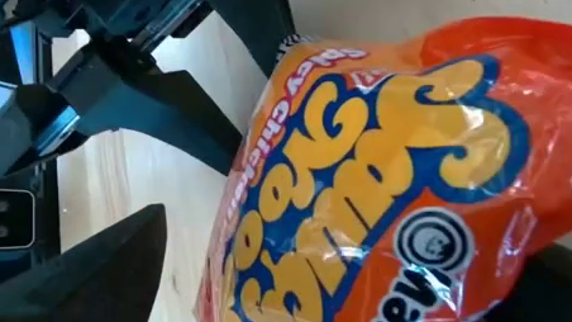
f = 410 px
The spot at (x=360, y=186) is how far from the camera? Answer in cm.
7 cm

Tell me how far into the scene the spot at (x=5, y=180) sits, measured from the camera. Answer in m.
0.28 m

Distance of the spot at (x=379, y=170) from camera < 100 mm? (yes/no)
yes

